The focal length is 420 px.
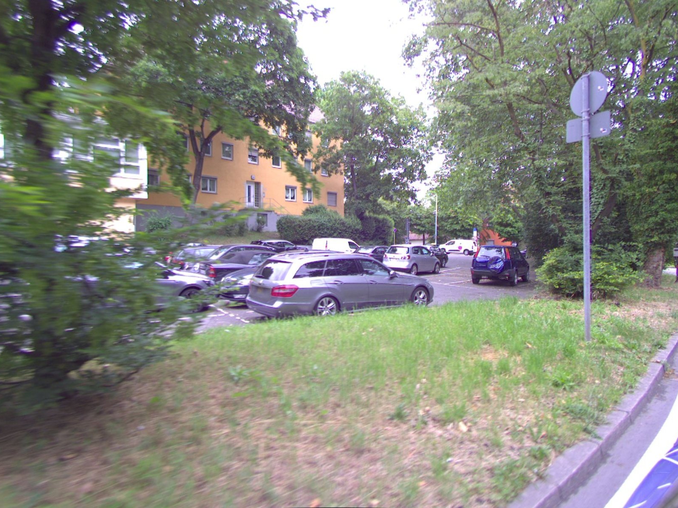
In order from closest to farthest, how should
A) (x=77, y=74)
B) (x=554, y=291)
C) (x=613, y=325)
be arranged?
(x=77, y=74) < (x=613, y=325) < (x=554, y=291)

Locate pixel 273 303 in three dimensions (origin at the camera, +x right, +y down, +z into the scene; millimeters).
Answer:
(-1328, 965, 8476)

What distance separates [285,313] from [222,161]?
1104 inches

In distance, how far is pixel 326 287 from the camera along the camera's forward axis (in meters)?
8.76

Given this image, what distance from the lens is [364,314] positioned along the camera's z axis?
8.05m

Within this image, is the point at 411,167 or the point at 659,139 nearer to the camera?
the point at 659,139

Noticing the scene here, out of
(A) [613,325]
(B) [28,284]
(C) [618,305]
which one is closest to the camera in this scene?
(B) [28,284]

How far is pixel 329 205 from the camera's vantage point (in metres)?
41.5

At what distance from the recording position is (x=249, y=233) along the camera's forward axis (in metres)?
32.0

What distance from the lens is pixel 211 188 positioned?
32611 millimetres

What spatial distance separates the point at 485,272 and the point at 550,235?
39.0ft

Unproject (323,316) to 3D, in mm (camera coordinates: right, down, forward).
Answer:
(-309, 1144, 8104)

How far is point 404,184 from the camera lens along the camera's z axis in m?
39.5

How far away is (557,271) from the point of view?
10.9 meters

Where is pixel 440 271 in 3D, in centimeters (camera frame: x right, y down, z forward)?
(564, 96, 2345)

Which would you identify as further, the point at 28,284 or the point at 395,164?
the point at 395,164

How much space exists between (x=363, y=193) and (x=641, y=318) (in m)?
33.0

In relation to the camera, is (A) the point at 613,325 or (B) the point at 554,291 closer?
(A) the point at 613,325

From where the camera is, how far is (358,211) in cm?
3756

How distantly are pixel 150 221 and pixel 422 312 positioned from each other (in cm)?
2052

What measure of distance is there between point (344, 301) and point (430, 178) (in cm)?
3409

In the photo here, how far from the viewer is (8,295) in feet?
8.20

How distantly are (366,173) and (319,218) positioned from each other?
832 cm
